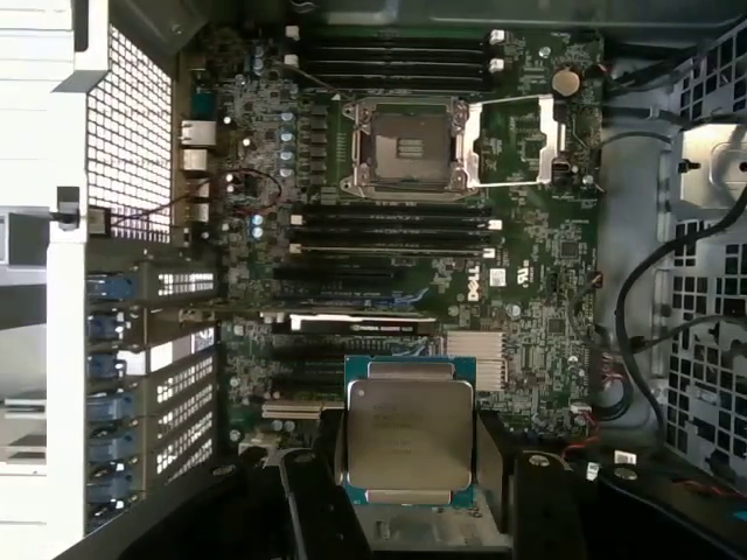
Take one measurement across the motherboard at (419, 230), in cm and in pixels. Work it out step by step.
Physical span ~ 28.5 cm
Edge pixels: (219, 237), (596, 225)
Apparent span = sqrt((596 - 219)**2 + (237 - 225)**2) = 377 px
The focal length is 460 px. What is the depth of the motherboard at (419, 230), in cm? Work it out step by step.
Distance = focal length * physical span / apparent span = 460 * 28.5 / 377 = 34.8 cm
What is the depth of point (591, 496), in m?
0.107
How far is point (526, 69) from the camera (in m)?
0.343
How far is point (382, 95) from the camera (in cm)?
34.4
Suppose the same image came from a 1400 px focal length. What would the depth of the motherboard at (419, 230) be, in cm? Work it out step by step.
Distance = focal length * physical span / apparent span = 1400 * 28.5 / 377 = 105.8 cm
